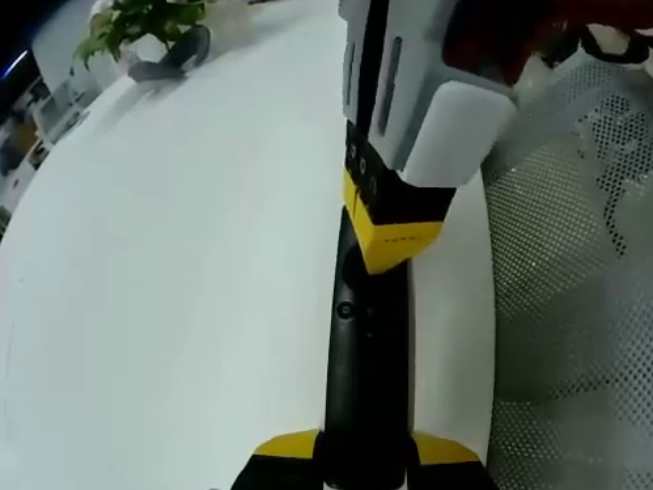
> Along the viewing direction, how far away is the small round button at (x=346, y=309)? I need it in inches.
The camera is 5.0 in from the small round button at (x=346, y=309).
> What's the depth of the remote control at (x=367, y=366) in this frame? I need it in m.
Maybe 0.114 m.
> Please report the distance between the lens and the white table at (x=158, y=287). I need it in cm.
16.6 cm, roughly.
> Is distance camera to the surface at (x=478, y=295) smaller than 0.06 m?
no
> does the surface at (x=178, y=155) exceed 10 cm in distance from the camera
yes
